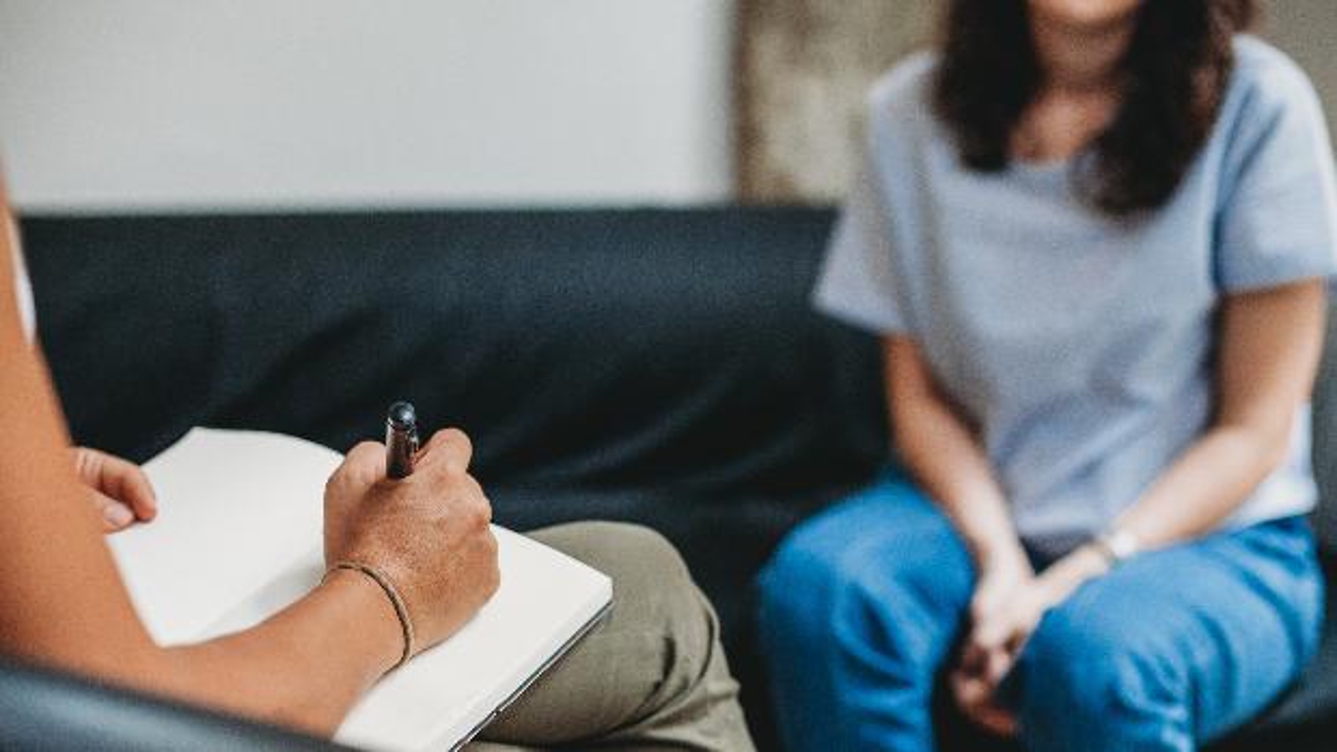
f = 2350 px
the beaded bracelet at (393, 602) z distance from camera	119 centimeters
